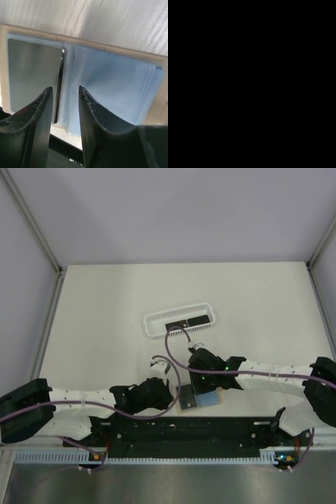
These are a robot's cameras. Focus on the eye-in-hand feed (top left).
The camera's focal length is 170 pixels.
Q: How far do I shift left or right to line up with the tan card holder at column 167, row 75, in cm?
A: 8.2 centimeters to the right
